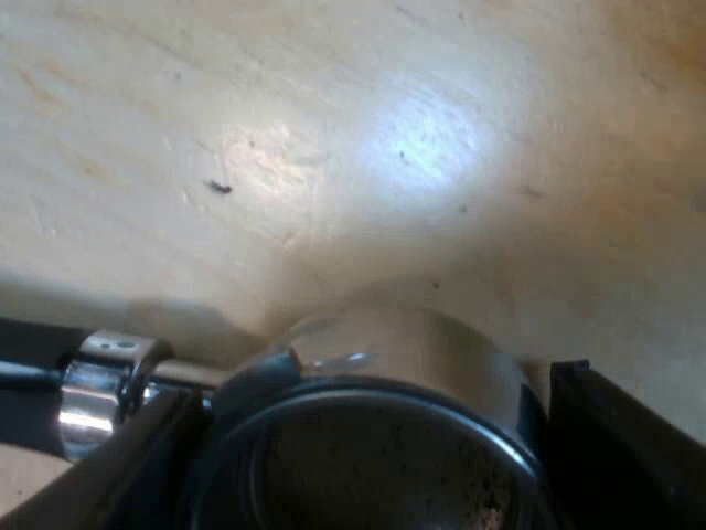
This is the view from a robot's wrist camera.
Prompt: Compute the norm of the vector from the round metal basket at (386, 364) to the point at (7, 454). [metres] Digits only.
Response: 0.11

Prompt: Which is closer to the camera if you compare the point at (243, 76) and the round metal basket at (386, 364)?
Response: round metal basket at (386, 364)

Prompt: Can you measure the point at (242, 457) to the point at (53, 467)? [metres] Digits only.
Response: 0.08

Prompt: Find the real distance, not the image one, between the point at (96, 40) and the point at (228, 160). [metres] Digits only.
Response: 0.03

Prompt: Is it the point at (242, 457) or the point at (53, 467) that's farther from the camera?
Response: point at (53, 467)

